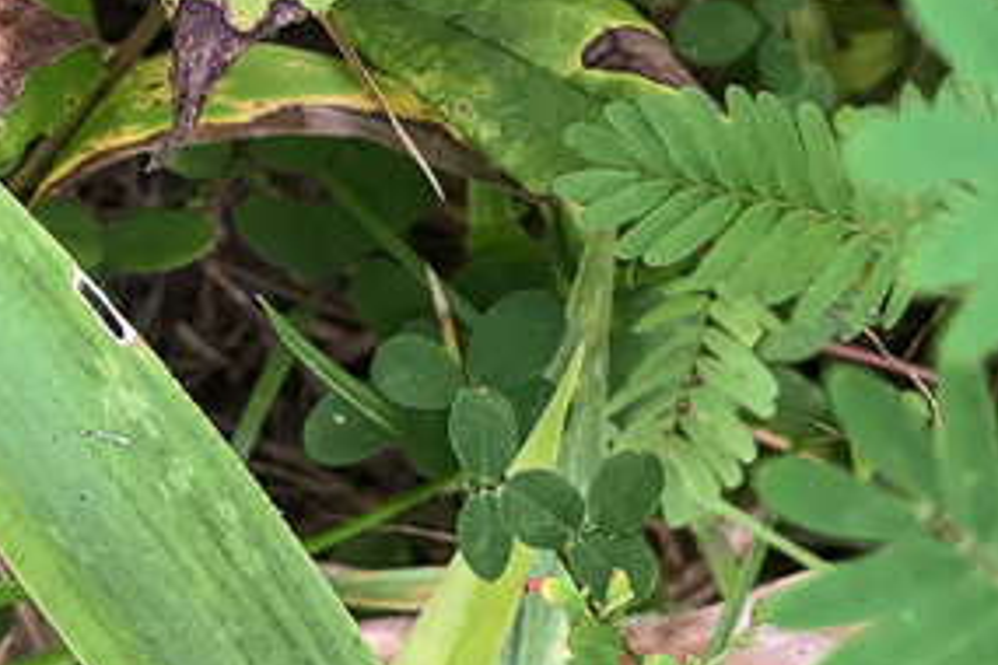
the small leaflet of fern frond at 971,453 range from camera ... 184 mm
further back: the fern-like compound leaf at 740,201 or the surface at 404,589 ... the surface at 404,589
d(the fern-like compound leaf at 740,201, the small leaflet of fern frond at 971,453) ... 52 mm
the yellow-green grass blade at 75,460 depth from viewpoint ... 220 mm
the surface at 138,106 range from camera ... 263 mm
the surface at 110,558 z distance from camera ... 219 mm
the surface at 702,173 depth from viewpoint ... 229 mm
